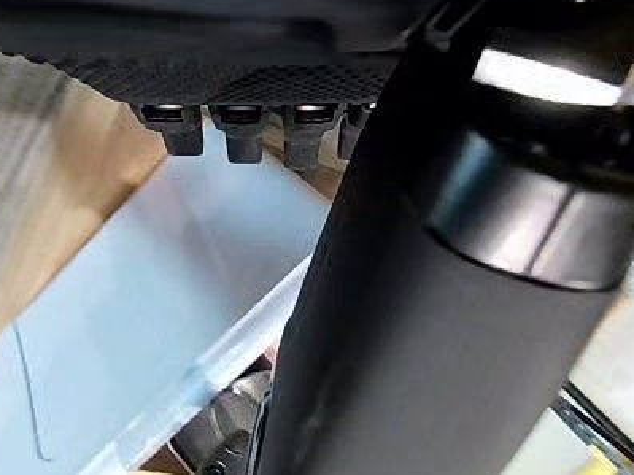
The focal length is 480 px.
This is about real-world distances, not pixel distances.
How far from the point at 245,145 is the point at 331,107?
55 millimetres

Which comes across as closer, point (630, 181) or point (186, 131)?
point (630, 181)

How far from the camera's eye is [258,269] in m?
0.386

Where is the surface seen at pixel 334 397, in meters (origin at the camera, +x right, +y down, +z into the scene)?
(0.002, 0.023, 0.071)

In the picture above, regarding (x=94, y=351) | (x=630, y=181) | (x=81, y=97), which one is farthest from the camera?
(x=81, y=97)

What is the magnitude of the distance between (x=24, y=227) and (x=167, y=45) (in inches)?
28.12

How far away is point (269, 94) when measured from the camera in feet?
0.278

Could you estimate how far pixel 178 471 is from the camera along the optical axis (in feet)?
1.742

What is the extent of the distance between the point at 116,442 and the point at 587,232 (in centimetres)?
41.5

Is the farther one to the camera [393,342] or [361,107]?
[361,107]

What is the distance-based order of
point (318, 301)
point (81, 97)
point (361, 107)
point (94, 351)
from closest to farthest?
point (318, 301) → point (361, 107) → point (94, 351) → point (81, 97)

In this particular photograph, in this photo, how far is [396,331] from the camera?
0.062 metres

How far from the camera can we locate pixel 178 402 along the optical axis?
36.8 cm

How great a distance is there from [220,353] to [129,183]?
0.287 m

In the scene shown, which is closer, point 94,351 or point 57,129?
point 94,351

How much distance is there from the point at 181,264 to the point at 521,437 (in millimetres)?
396

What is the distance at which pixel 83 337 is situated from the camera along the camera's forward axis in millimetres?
476

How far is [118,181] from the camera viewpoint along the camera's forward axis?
54.5 cm

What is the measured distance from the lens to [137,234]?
1.638ft

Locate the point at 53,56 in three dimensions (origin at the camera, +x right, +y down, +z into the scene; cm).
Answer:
(-3.3, -2.2, 5.6)

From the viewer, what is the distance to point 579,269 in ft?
0.179

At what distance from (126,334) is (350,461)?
407mm

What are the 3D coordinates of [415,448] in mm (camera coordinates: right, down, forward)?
(14, 30, 72)
